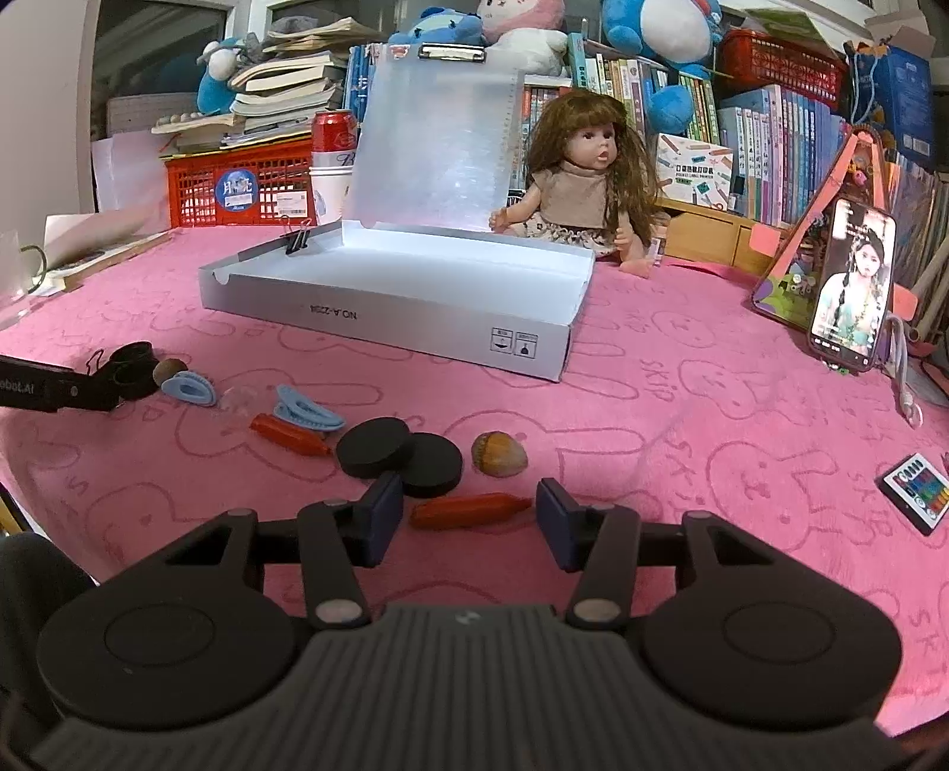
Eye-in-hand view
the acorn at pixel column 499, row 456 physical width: 2.2 cm
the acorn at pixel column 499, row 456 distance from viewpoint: 17.9 cm
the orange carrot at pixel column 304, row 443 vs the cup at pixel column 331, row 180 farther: the cup
